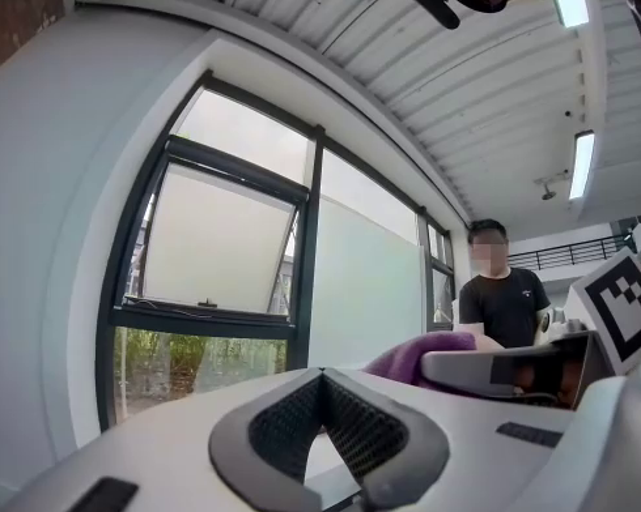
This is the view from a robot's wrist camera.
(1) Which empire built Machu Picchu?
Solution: The Inca Empire
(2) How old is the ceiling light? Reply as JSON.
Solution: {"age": null, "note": "can't tell from the photo"}
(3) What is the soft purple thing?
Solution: A piece of cloth
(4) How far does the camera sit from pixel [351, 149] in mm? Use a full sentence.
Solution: The picture puts pixel [351, 149] at a depth of 1637mm.
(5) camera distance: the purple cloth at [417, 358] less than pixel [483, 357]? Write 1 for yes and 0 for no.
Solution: 0
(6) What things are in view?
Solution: A gripper, large windows, a purple cloth, a person in a black shirt, ceiling lights, a railing and a black-and-white marker are in view.
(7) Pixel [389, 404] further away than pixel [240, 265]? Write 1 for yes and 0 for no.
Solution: 0
